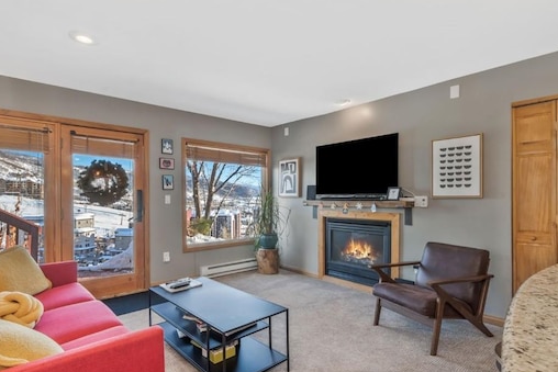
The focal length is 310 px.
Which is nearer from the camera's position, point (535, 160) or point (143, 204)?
point (535, 160)

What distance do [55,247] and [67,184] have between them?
705 mm

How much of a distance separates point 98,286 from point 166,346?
5.63ft

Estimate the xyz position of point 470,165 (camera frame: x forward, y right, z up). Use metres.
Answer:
(3.15, 1.93, 0.21)

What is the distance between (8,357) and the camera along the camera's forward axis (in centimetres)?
108

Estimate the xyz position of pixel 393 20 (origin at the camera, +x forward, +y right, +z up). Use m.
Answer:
(2.20, 0.79, 1.15)

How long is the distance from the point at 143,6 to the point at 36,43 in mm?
1118

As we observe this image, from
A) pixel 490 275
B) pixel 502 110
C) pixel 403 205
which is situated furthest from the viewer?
pixel 403 205

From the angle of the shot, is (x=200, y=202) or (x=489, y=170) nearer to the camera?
(x=489, y=170)

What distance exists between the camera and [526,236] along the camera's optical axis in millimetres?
2865

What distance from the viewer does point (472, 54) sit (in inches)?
107

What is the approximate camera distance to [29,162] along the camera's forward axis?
127 inches

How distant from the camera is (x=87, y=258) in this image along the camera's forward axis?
11.8ft

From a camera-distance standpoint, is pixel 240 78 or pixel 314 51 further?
pixel 240 78

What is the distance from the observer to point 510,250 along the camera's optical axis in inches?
114

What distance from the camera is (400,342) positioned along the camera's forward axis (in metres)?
2.52

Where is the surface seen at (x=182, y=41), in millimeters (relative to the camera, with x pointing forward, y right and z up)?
(2441, -760, 1136)

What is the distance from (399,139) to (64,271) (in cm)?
374

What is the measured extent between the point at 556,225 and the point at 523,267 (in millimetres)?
459

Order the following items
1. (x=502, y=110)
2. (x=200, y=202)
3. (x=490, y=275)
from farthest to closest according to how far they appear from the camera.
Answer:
1. (x=200, y=202)
2. (x=502, y=110)
3. (x=490, y=275)

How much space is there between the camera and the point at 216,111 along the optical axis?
4.36 meters

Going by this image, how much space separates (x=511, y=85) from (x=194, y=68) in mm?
2970

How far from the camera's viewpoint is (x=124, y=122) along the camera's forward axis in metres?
3.82
